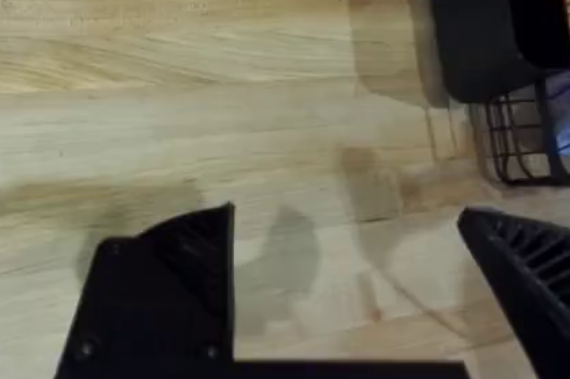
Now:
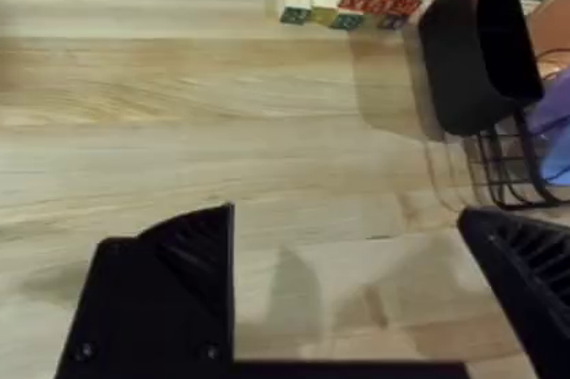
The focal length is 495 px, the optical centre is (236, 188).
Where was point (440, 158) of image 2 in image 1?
[442, 126]
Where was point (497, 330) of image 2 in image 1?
[494, 316]
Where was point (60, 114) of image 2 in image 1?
out of view
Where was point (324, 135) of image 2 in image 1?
[315, 102]
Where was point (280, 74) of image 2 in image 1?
[265, 28]
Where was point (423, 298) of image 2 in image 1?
[420, 286]
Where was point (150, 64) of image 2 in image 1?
[107, 16]
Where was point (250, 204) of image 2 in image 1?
[231, 187]
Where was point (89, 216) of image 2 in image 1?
[38, 209]
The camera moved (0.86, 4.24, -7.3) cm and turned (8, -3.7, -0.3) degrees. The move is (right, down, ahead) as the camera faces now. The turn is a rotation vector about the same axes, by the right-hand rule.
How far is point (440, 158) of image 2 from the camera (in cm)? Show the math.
Same point in image 1: (442, 126)
Lens distortion: small
With the camera's turn undone = (442, 126) rotated by (-8, 3.7, 0.3) degrees = (479, 196)
Parallax in x = 479 - 440 = 39 px
Pixels from centre = 479 - 236 = 243 px
Depth = (focal length * move right - pixels from centre * move ahead) / parallax = (495 * 0.86 - 243 * (-7.3)) / 39 = (425.7 - (-1773.9)) / 39 = 2199.6 / 39 = 56.4 cm
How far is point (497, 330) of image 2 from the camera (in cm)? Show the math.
Same point in image 1: (494, 316)
Lens distortion: small
With the camera's turn undone = (494, 316) rotated by (-8, 3.7, 0.3) degrees = (549, 401)
Parallax in y = 401 - 330 = 71 px
Pixels from centre = 401 - 188 = 213 px
Depth = (focal length * move down - pixels from centre * move ahead) / parallax = (495 * 4.24 - 213 * (-7.3)) / 71 = (2098.8 - (-1554.9)) / 71 = 3653.7 / 71 = 51.5 cm
